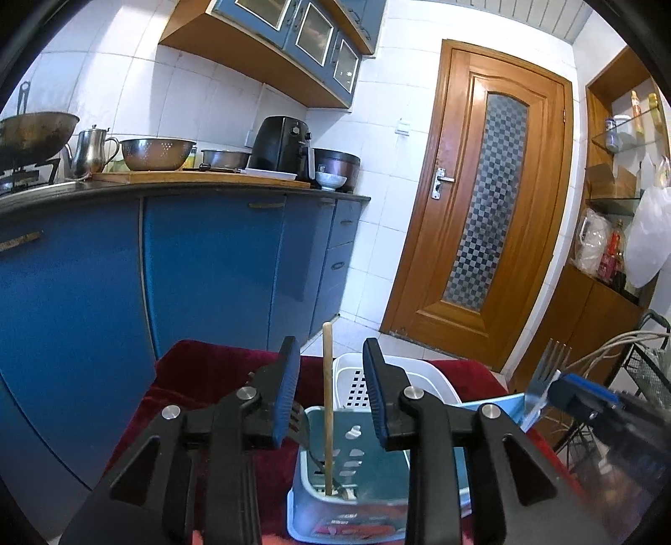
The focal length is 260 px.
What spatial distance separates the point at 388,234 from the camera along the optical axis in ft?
4.83

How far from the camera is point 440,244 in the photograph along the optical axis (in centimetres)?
135.6

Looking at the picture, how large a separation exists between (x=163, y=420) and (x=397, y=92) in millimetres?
1677

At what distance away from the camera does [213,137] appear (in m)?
0.93

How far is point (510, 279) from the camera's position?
4.001ft

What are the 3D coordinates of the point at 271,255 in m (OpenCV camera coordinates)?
(-0.202, -0.075, 0.804)

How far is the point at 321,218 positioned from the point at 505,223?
100.5cm

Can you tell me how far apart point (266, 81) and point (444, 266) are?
4.600 ft

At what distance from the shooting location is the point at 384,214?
145.1 centimetres

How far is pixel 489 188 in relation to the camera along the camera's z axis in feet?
3.81

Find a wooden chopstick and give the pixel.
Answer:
(328, 403)

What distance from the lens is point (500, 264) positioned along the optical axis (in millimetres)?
1230

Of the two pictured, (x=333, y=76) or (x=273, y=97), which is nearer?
(x=333, y=76)

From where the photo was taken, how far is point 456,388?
371 mm

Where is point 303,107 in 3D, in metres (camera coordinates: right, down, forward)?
(-0.200, -1.113, 1.391)

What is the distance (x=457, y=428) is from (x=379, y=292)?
5.066 feet

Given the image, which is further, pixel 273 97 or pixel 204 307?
pixel 273 97
